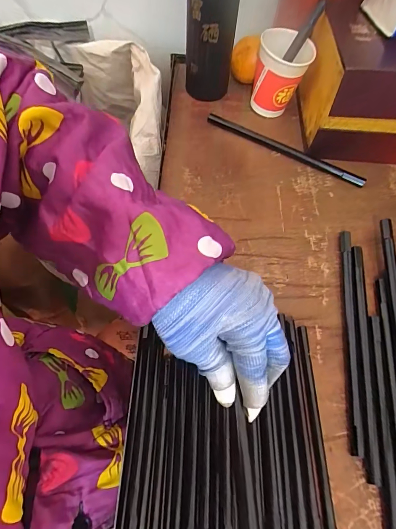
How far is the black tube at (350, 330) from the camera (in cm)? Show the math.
Edges: (346, 232), (357, 455)
True span ≈ 23.0 cm
Span in the image = √((357 - 346)² + (455 - 232)²) = 223 px
Focal length ≈ 310 px
Distance from the camera = focal length × true span / span in the image = 310 × 23.0 / 223 = 32.0 cm
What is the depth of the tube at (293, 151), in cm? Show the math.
Edges: (207, 116), (365, 184)
True span ≈ 23.6 cm
Span in the image = √((365 - 207)² + (184 - 116)²) = 172 px
Distance from the camera = focal length × true span / span in the image = 310 × 23.6 / 172 = 42.5 cm
